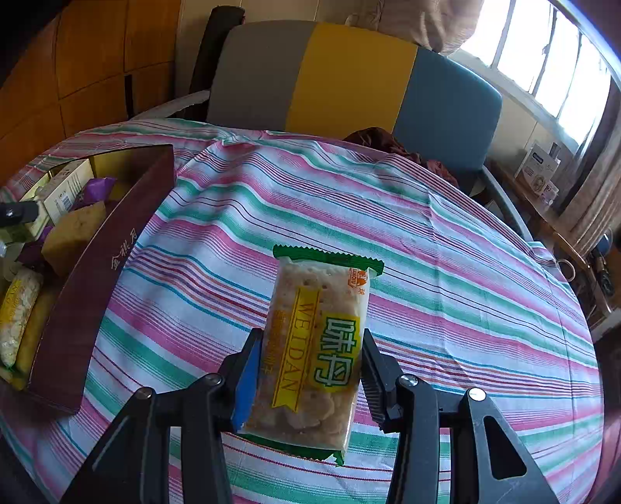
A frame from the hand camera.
Could you estimate how far the striped tablecloth at (446, 252) is from the camera? I need it in metres. Number only. Answer: 0.259
Check which of the spot at pixel (211, 95) and the spot at pixel (148, 326) is farther from the camera. Answer: spot at pixel (211, 95)
Find the depth of the spot at pixel (168, 223). I need it in metres. Number only. Answer: 0.202
What's the distance from my viewpoint to the spot at pixel (293, 421)? I need it in metres. Number only. Answer: 0.084
How far from the camera would you say the spot at pixel (224, 284) is? I need it in metres. Number only. Answer: 0.173
Of the spot at pixel (189, 201) and the spot at pixel (253, 451), which one is farther from the camera? Answer: spot at pixel (189, 201)
